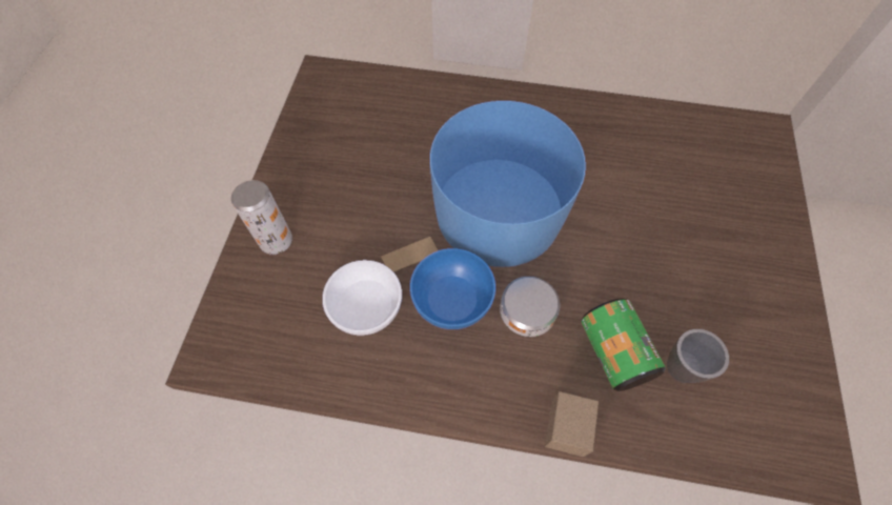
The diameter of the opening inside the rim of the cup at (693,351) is 58mm.
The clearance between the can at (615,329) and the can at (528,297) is 33mm.
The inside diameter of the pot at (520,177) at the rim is 219mm.
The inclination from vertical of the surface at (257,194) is 90 degrees.
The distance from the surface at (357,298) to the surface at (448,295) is 139mm.
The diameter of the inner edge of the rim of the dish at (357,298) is 108mm.
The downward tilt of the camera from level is 62 degrees.
